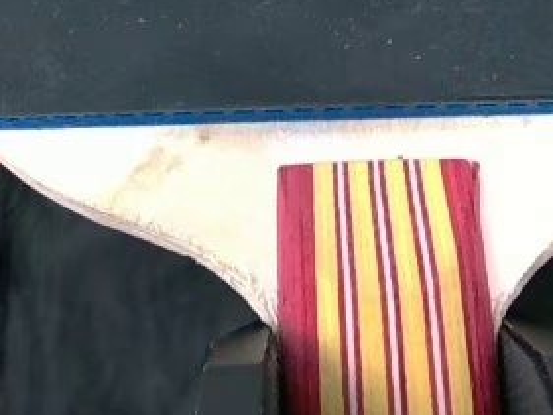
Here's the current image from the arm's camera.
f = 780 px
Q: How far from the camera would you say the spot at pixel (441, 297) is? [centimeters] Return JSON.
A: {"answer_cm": 8.6}
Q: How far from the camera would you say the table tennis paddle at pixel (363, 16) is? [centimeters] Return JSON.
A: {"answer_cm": 10.9}
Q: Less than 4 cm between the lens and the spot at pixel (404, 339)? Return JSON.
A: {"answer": false}
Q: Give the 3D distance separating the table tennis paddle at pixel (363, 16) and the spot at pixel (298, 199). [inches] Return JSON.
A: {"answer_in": 1.2}
